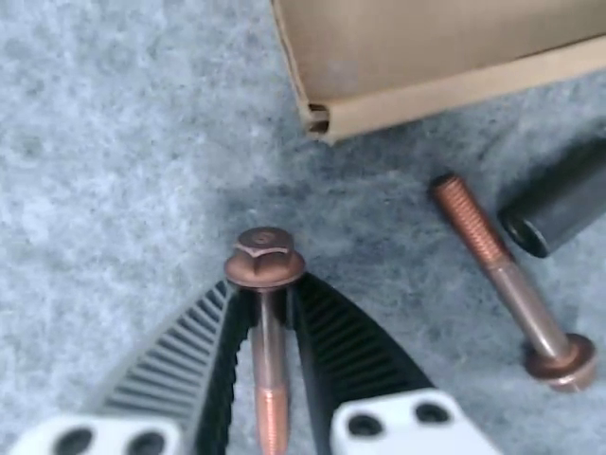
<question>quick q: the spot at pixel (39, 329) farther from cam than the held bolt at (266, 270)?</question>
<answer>yes</answer>
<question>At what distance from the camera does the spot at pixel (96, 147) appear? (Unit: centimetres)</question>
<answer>about 13.1 centimeters</answer>
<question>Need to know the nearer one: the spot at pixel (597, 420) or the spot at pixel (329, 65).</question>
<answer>the spot at pixel (329, 65)</answer>
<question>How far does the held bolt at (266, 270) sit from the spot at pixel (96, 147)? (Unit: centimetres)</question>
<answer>about 6.7 centimeters</answer>
